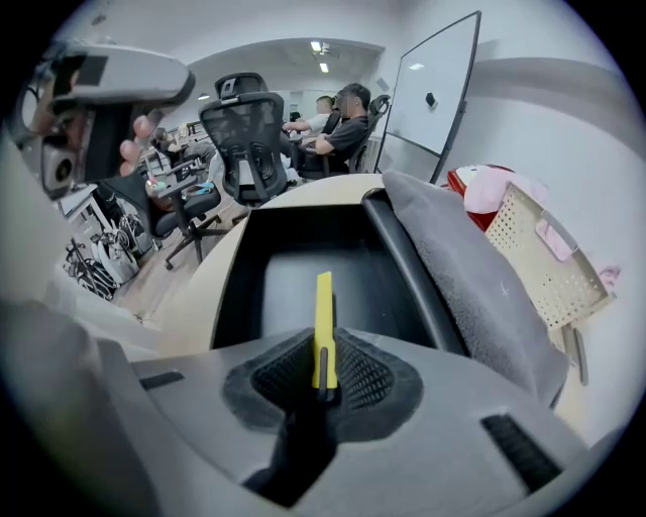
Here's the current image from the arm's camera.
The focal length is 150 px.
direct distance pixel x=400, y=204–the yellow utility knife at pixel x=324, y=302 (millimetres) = 110
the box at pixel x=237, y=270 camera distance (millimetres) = 109
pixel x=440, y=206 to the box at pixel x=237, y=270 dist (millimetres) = 191
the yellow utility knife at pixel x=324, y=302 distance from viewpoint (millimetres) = 126
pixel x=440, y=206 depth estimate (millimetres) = 124
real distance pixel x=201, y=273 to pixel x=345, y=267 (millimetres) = 170
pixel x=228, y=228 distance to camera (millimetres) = 1272
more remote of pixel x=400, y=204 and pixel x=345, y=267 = pixel x=345, y=267
